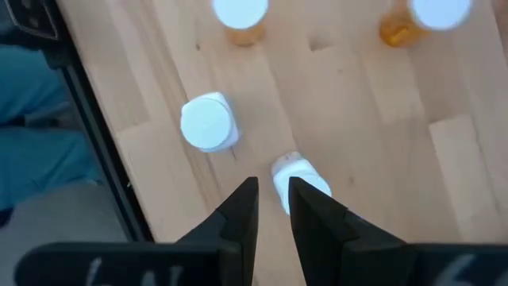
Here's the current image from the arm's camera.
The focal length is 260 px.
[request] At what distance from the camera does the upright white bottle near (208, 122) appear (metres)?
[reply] 0.196 metres
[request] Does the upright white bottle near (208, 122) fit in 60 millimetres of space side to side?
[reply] yes
